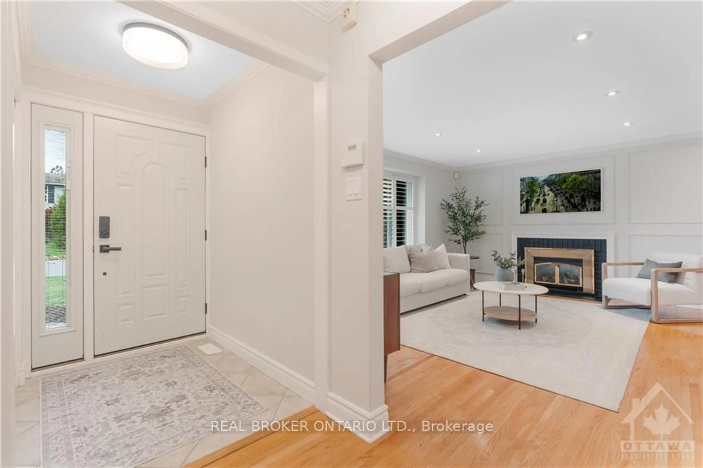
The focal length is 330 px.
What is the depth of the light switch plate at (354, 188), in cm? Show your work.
Edges: (353, 177), (353, 200)
Physical span ≈ 13.2 cm
Span in the image = 200 - 177 = 23 px
Distance from the camera = focal length · physical span / span in the image = 330 · 13.2 / 23 = 189.4 cm
